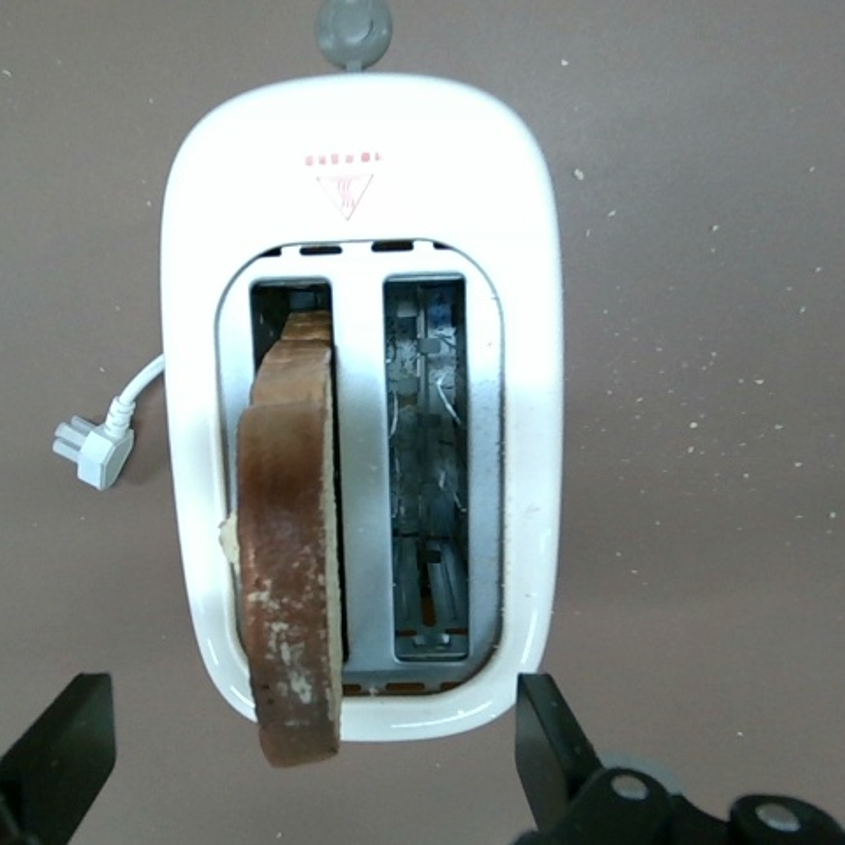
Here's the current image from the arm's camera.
Question: distance from fingertips to the toaster?
Answer: 0.138 meters

Question: Which way, and how far, should the hand shift sideways to be centered on the bread slice?
Answer: 0.005 meters left

Question: How far back from the lens is the bread slice?
Answer: 0.147 meters

